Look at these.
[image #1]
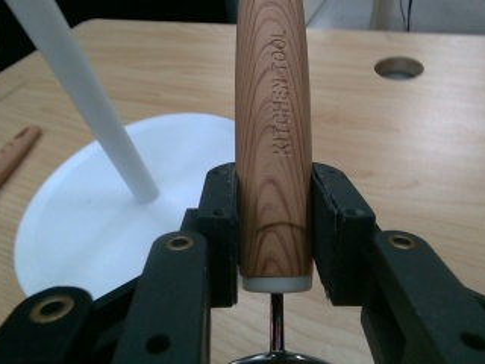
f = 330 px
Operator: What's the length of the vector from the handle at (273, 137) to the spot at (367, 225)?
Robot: Somewhere around 1.4in.
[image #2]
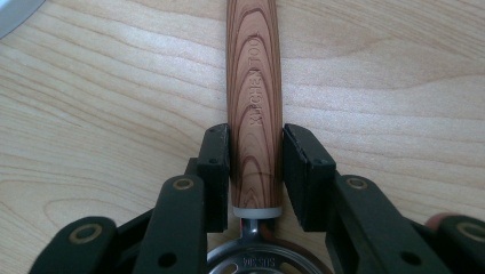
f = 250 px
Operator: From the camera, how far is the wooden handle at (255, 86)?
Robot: Its depth is about 3.5in.
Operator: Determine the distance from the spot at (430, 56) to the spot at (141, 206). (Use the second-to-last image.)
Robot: Looks like 13.3in.
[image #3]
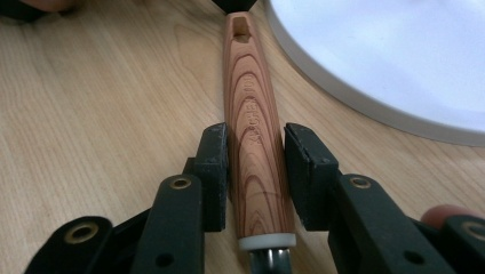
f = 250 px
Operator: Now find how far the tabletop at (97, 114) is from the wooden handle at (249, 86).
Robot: Best guess: 3.2in.
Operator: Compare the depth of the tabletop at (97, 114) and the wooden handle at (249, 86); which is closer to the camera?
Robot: The wooden handle is closer to the camera.
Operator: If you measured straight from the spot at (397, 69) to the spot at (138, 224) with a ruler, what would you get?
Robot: About 5.1in.
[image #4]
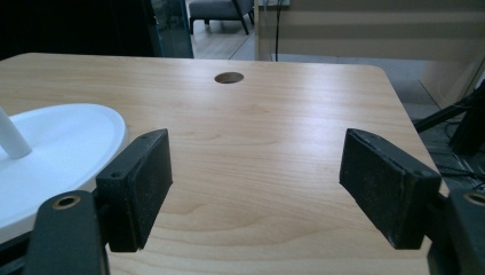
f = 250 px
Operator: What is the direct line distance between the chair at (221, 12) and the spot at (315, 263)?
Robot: 131.8in
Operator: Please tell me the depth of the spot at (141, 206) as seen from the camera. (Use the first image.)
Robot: The camera is 10.2in from the spot at (141, 206).
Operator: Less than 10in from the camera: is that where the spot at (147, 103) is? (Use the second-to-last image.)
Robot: yes
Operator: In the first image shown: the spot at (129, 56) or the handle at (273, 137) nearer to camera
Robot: I'd say the handle at (273, 137).
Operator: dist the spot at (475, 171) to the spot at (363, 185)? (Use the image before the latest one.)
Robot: I'd say 3.2in.
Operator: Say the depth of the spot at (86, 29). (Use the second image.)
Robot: I'd estimate 4.9in.
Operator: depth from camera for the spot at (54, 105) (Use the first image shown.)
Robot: It's about 16.3in away.
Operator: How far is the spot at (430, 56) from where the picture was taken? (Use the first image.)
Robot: It's 13.8in away.
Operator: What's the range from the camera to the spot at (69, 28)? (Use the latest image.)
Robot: Roughly 50.5in from the viewpoint.
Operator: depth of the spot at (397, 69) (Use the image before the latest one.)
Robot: Depth: 4.8in.
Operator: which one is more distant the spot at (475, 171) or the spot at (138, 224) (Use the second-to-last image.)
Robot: The spot at (475, 171).
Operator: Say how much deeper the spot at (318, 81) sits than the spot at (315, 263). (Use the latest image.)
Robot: 8.9in behind.
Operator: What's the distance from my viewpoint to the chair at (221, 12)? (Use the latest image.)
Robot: Looks like 120.9in.
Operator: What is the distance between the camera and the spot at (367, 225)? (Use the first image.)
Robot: Estimated at 2.9in.
